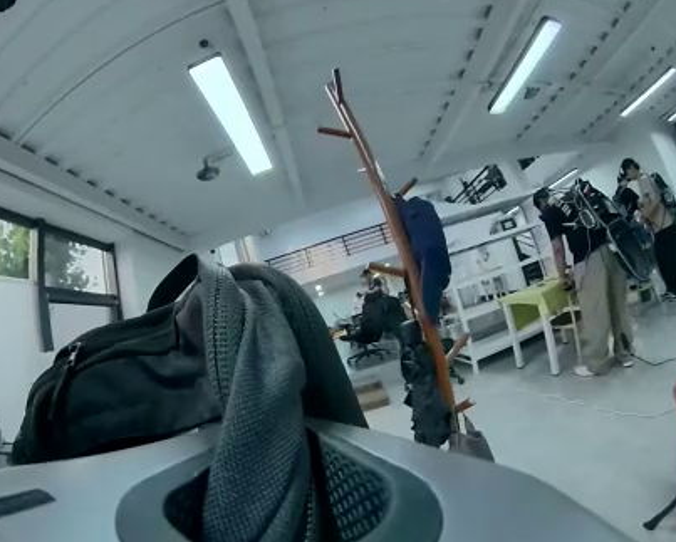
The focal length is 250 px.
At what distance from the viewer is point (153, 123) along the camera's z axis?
152.3cm

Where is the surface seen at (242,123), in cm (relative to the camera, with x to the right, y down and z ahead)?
(-62.4, -105.0, 157.4)

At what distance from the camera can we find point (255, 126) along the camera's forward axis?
166.3 centimetres

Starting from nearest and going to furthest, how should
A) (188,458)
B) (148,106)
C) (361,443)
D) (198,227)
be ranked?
(188,458), (361,443), (148,106), (198,227)

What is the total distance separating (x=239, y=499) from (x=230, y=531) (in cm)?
1.1

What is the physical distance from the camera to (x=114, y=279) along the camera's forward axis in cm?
220.7

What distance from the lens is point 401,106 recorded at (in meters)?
2.44

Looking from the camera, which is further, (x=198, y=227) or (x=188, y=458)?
(x=198, y=227)

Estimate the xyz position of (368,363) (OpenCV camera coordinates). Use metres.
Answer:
(0.494, 1.405, 3.774)

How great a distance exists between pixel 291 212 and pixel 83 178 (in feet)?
8.73

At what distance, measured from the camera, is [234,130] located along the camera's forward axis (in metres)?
1.61

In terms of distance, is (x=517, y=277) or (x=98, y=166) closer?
(x=98, y=166)

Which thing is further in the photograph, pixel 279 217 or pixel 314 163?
pixel 279 217

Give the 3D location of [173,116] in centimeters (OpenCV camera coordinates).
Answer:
(-120.7, -124.7, 156.6)

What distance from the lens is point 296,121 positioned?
218.2 centimetres

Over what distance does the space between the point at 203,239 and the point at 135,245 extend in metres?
1.21

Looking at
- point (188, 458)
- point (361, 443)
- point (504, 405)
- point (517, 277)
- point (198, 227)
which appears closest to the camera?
point (188, 458)

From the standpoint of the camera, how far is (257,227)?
11.715 ft

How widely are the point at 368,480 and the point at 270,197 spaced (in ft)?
11.50

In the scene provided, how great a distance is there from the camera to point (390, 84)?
82.84 inches

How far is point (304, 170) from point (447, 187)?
2.97m

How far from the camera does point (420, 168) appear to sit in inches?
145.90

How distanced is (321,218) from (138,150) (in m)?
3.17
